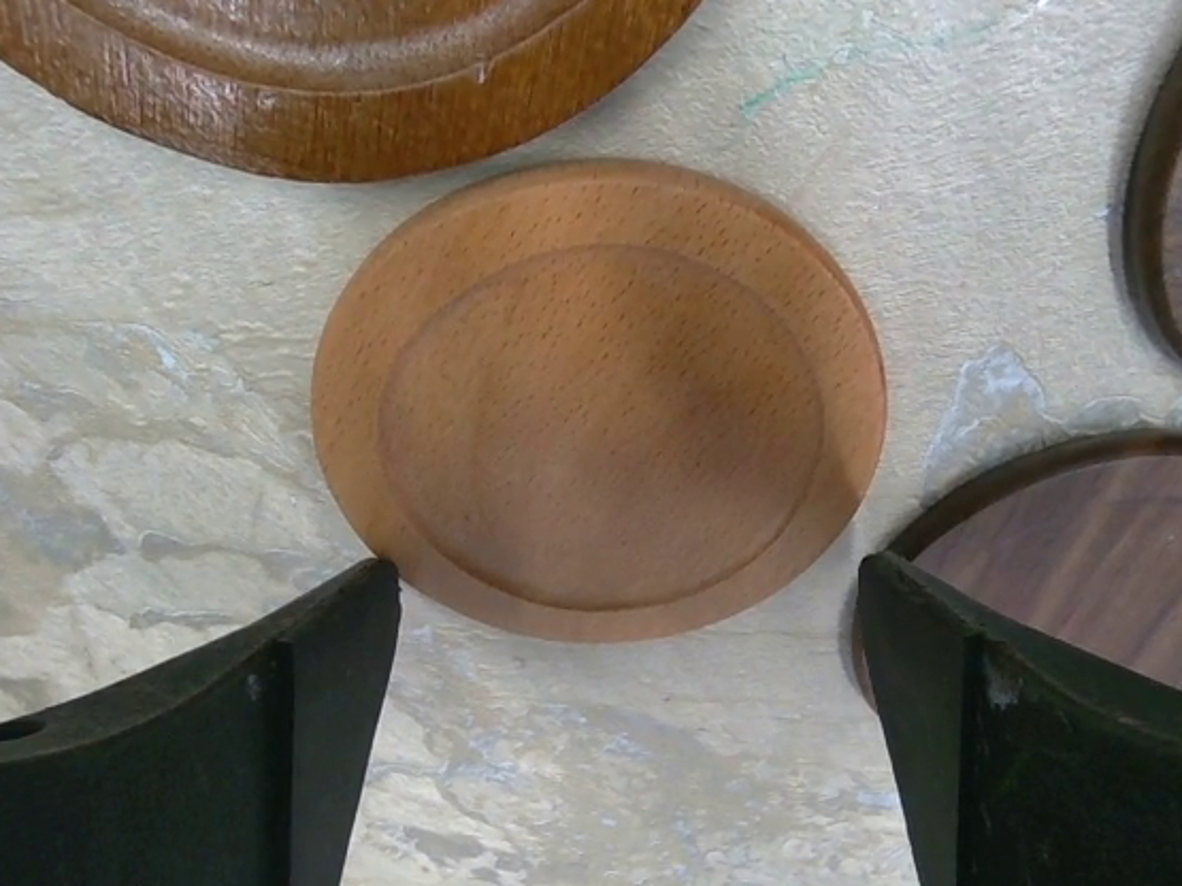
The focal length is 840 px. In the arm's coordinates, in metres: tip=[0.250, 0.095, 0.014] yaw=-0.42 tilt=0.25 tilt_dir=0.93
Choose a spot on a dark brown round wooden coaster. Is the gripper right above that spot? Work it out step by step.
Dark brown round wooden coaster: pixel (1146, 548)
Going straight down, the gripper lands at: (627, 568)
Offset right in the picture ≈ 0.096 m
Offset up in the picture ≈ 0.001 m
Picture right, in the arm's axes = (cos(yaw), sin(yaw)) = (cos(-0.42), sin(-0.42)) = (0.913, -0.408)
Picture up, in the arm's axes = (-sin(yaw), cos(yaw)) = (0.408, 0.913)
Move = offset right * picture right + offset up * picture up = 0.096 * (0.913, -0.408) + 0.001 * (0.408, 0.913) = (0.088, -0.038) m
Target = tip + move = (0.250, 0.095) + (0.088, -0.038) = (0.338, 0.057) m
Length of the move = sqrt(0.088^2 + (-0.038)^2) = 0.096 m
Lined up (within 0.02 m)? 0.096 >= 0.02, so no
